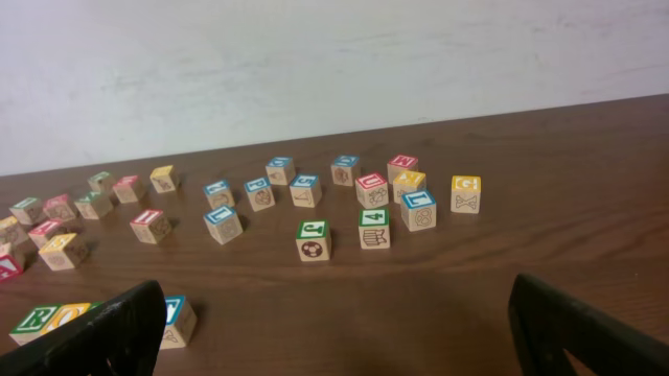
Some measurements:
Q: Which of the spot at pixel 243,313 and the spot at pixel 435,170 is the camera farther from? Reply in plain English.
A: The spot at pixel 435,170, by depth.
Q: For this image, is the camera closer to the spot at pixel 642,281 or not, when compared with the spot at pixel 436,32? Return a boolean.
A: true
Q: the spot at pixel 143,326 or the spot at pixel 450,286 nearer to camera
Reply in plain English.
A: Going with the spot at pixel 143,326.
